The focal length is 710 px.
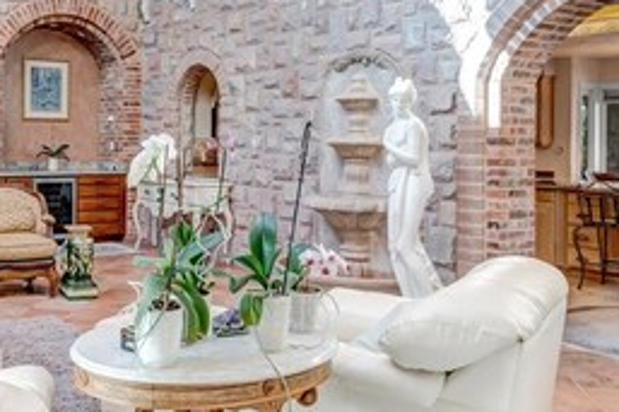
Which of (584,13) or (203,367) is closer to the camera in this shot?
(203,367)

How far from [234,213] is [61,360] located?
348 centimetres

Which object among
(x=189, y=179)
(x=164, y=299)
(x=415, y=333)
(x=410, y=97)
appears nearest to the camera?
(x=164, y=299)

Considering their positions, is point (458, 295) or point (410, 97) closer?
point (458, 295)

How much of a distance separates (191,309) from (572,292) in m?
5.56

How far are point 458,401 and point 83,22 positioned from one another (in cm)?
699

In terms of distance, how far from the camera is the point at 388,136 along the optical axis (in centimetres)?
487

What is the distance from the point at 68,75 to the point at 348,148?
4.38 m

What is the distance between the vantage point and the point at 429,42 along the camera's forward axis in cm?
552

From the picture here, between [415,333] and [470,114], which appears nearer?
[415,333]

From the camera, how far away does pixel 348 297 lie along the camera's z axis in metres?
3.32

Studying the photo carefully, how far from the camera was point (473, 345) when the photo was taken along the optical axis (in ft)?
7.30

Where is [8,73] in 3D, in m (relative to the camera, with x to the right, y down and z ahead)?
(-3.63, -1.60, 8.04)

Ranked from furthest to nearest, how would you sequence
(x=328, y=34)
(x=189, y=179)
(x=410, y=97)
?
(x=189, y=179)
(x=328, y=34)
(x=410, y=97)

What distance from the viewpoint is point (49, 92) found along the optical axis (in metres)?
8.38

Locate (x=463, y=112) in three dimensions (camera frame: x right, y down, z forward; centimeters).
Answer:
(101, -67, 532)

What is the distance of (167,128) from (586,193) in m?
4.19

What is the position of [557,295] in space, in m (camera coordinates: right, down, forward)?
(0.80, 0.29, 2.77)

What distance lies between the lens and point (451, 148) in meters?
5.44

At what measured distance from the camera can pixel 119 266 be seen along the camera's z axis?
22.7 feet

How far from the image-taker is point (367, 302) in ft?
10.8

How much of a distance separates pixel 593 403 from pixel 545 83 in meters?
7.56

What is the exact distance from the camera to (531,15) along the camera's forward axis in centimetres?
503
